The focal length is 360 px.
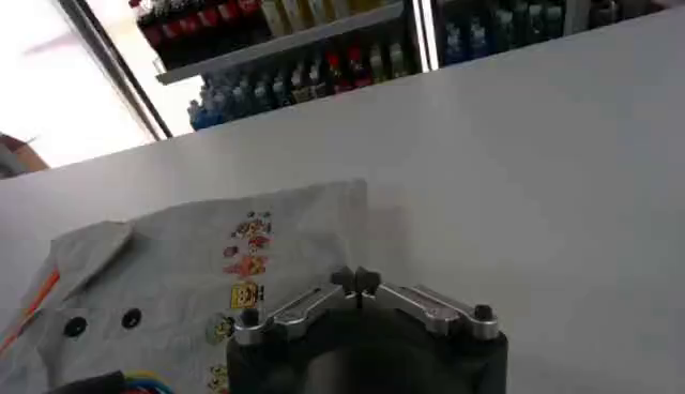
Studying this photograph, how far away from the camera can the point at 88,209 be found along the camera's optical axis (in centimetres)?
44.5

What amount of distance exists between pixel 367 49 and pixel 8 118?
2.422 metres

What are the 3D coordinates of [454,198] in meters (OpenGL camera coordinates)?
(0.084, 0.004, -0.276)

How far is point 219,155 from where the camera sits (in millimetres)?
452

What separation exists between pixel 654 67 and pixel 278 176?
14.95 inches

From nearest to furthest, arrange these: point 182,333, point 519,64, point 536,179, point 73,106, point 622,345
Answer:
point 622,345 < point 182,333 < point 536,179 < point 519,64 < point 73,106

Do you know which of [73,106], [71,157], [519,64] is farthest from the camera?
[71,157]

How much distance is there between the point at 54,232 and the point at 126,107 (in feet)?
6.693

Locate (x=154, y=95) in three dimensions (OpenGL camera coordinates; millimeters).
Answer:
(-1118, 625, -2045)

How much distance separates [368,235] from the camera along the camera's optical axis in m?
0.272

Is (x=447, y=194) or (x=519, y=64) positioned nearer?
(x=447, y=194)

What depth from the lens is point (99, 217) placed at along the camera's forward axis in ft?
1.375

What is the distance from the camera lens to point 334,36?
1.311 meters

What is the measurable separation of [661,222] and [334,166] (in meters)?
0.255

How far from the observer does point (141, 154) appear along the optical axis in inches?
21.01

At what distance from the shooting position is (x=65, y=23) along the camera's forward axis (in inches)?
72.19

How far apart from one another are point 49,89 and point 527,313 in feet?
9.060

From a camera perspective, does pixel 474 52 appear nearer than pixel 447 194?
No

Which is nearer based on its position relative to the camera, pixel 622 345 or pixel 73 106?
pixel 622 345

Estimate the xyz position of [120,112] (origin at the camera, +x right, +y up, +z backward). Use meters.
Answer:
(-1.392, 0.556, -2.157)

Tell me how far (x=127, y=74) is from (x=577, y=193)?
4.427ft

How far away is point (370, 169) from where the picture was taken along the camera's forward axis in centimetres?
33.6

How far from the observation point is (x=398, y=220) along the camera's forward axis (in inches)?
10.87
